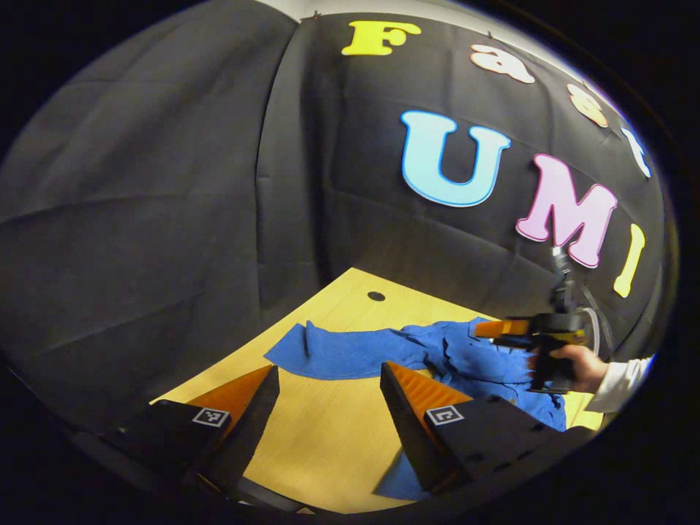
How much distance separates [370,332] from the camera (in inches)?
20.08

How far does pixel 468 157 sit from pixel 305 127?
55.2 cm

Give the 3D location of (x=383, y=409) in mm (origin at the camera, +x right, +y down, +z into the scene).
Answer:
(58, 258, 294)

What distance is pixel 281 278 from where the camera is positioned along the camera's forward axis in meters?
0.933

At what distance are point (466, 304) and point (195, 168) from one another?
3.294 ft

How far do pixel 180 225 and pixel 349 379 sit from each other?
24.75 inches

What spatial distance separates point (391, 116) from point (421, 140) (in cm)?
12.7

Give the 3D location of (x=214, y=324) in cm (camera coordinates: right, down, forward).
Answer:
(-50.2, 26.4, 73.3)

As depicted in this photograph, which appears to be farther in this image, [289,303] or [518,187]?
[289,303]

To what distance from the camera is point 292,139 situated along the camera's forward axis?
2.293 ft

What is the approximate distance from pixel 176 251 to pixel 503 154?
1021 millimetres

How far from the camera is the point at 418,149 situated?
0.603 meters

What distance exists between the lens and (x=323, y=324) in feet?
1.678

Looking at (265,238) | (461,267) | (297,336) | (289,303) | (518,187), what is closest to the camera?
(297,336)

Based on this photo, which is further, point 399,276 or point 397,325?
point 399,276

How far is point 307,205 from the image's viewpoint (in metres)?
0.835

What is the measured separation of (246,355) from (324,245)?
59.6 cm

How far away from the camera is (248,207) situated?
2.395ft

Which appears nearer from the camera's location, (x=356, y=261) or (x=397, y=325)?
(x=397, y=325)

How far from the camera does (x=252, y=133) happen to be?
62.3 cm

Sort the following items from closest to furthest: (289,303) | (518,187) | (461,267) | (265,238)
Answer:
(518,187) → (461,267) → (265,238) → (289,303)

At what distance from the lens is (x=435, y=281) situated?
2.489 ft

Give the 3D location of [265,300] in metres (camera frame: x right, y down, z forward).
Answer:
(-0.358, 0.184, 0.928)
